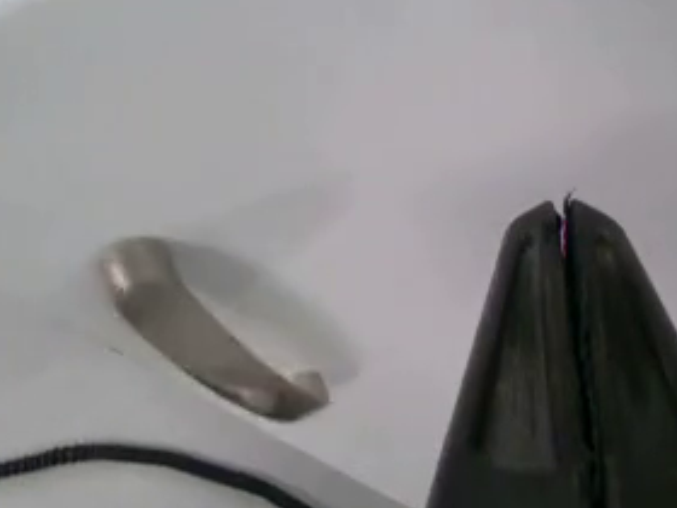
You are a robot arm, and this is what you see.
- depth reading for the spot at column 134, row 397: 1041 millimeters
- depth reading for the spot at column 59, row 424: 1056 millimeters
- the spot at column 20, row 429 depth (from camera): 1067 millimeters
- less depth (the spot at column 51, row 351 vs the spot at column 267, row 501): the spot at column 267, row 501
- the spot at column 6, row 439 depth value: 1068 millimeters
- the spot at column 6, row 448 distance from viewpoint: 1062 millimeters
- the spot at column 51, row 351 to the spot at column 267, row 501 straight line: 352 millimeters
